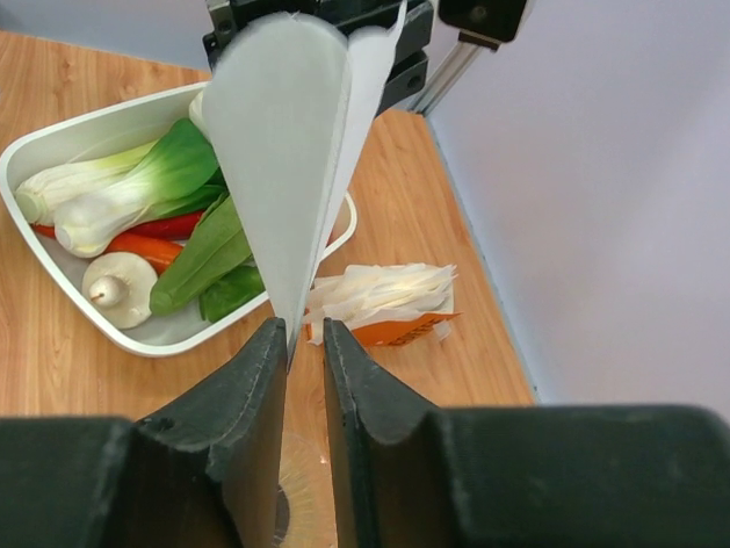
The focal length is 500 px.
1. Estimate how far from the lens the surface at column 713, row 216 is. No need to be exact.
61 centimetres
2. Any idea how far the surface at column 153, row 532 is from the surface at column 183, row 422? No need to be exact.
4 centimetres
3. dist the surface at column 490, row 154 to the surface at column 713, row 216? No need to be exact.
35 centimetres
